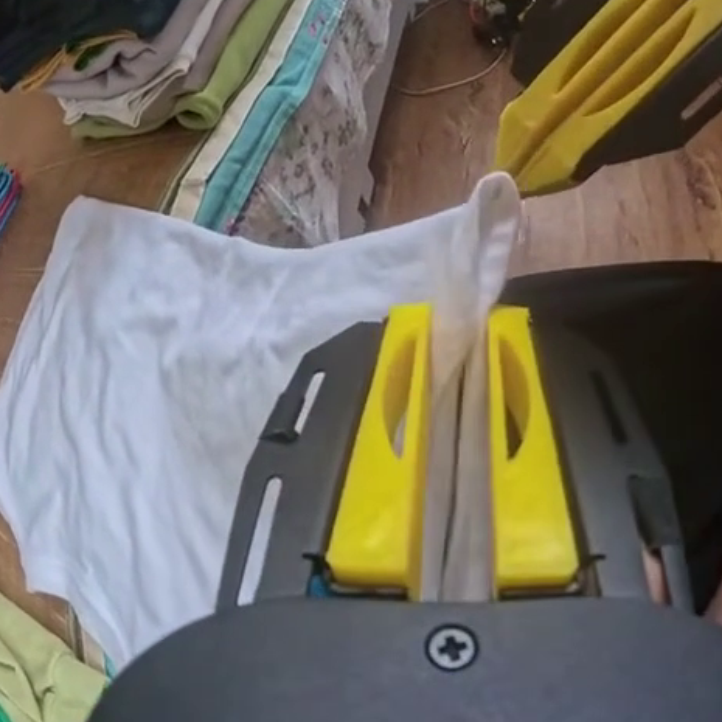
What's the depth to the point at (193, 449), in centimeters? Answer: 32.0
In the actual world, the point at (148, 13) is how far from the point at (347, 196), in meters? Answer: 0.560
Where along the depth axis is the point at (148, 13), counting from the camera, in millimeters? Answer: 318
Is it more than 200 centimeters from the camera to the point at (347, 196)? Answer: no
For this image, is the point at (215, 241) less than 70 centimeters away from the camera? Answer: yes
